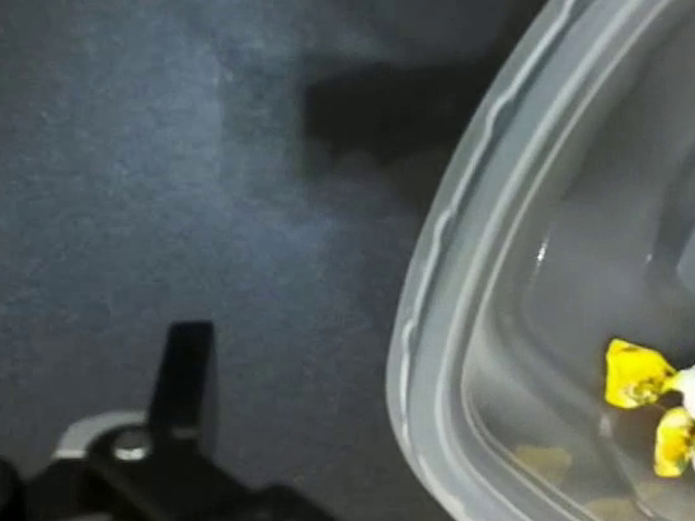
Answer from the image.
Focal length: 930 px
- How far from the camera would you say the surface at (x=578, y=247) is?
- Roughly 24.0 centimeters from the viewpoint.
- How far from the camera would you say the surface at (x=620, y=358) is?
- Roughly 24.6 centimeters from the viewpoint.
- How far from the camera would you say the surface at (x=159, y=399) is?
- Roughly 12.9 centimeters from the viewpoint.
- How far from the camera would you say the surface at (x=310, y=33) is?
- Roughly 22.8 centimeters from the viewpoint.
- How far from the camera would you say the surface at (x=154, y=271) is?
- Roughly 24.8 centimeters from the viewpoint.
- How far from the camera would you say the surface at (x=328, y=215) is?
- Roughly 24.0 centimeters from the viewpoint.
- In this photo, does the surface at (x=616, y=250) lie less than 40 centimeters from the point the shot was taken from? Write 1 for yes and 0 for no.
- 1
